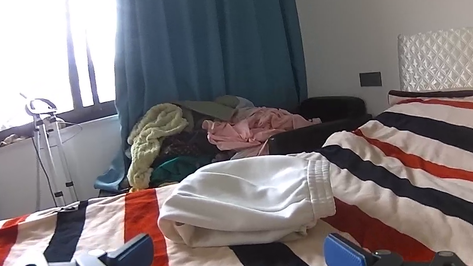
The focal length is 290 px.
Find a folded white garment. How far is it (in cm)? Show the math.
Pixel: (254, 199)
Edge pixels: (160, 211), (332, 192)
Size in the image = √((332 − 160)² + (211 − 192)²) = 173 px
Physical size ≈ 31.6 cm
Distance from the camera = focal length × physical size ÷ size in the image = 290 × 31.6 ÷ 173 = 53.0 cm
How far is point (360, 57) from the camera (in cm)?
160.9
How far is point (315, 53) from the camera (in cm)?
197.6
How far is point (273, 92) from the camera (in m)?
2.084
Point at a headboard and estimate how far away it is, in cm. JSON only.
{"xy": [468, 55], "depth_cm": 87.1}
